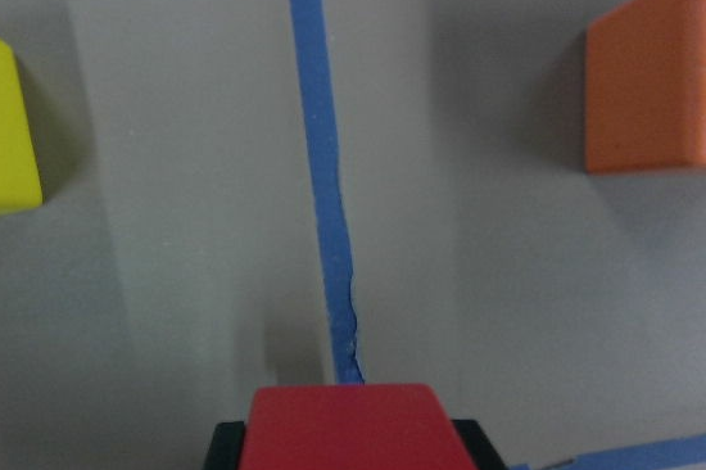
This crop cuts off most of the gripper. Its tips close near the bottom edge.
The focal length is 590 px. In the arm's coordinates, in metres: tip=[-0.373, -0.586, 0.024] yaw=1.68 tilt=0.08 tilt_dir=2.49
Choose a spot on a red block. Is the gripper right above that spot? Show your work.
Red block: pixel (356, 465)
Spot straight below the gripper: (344, 452)
Error right in the image: about -0.002 m
Error up in the image: about 0.010 m, after correcting for the viewing angle (in raw pixels, the point is below the landing spot)
Image right, in the arm's axes = (cos(yaw), sin(yaw)) = (cos(1.68), sin(1.68)) = (-0.109, 0.994)
Image up, in the arm's axes = (-sin(yaw), cos(yaw)) = (-0.994, -0.109)
Move = error right * image right + error up * image up = -0.002 * (-0.109, 0.994) + 0.010 * (-0.994, -0.109) = (-0.010, -0.003) m
Target = tip + move = (-0.373, -0.586) + (-0.010, -0.003) = (-0.383, -0.589) m
Length of the move = sqrt((-0.010)^2 + (-0.003)^2) = 0.010 m
Lined up (within 0.02 m)? 0.010 < 0.02, so yes
